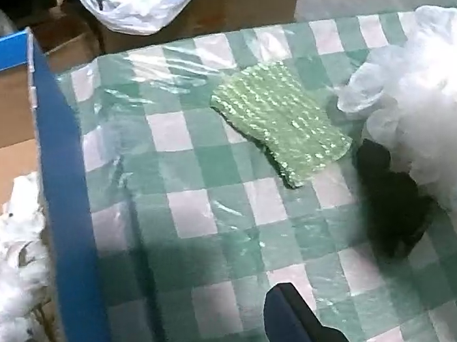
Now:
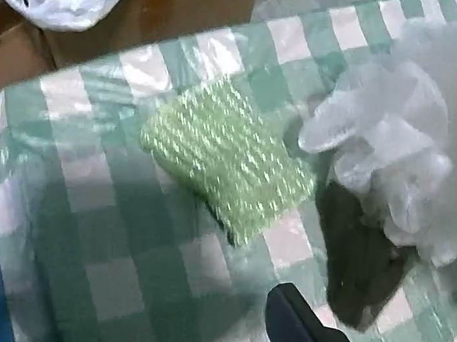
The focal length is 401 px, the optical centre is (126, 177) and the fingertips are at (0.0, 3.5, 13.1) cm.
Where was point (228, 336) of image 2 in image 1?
[286, 260]
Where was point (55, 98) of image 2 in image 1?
[141, 66]
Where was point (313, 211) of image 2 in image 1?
[350, 166]
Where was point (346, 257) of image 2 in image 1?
[380, 200]
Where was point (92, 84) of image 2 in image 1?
[171, 59]
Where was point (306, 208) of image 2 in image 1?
[345, 163]
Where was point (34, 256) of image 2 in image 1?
[122, 185]
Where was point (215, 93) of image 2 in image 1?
[270, 70]
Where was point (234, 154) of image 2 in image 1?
[287, 114]
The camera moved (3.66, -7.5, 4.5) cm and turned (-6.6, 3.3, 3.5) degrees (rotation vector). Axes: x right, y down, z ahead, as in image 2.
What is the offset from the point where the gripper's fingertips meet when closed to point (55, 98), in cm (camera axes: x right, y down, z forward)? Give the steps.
Match in image 1: (141, 66)
Lens distortion: small
Without the rotation = (141, 66) rotated by (6.6, -3.3, -3.5) degrees = (109, 14)
Parallax in y = 14 - 98 = -84 px
Pixels from centre = 14 - 177 = -163 px
Depth = (focal length · move down - pixels from centre · move ahead) / parallax = (401 · (-7.5) - (-163) · 4.5) / (-84) = (-3007.5 - (-733.5)) / (-84) = -2274 / (-84) = 27.1 cm
Right of the camera ≈ -5.0 cm
Down from the camera ≈ -5.5 cm
Offset = (right, down, depth) - fingertips = (-5.0, -5.5, 27.1) - (0.0, 3.5, 13.1) = (-5.0, -9.0, 14.0) cm
Would the fingertips close on that exact spot? no
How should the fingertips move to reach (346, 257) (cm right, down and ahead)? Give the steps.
Match in image 1: (380, 200)
Lens distortion: too large to triangulate
Depth by eye ≈ 21.2 cm
Right of the camera ≈ 13.3 cm
Down from the camera ≈ 4.8 cm
Offset = (right, down, depth) - fingertips = (13.3, 4.8, 21.2) - (0.0, 3.5, 13.1) = (13.3, 1.3, 8.1) cm
Would the fingertips close on that exact spot? no
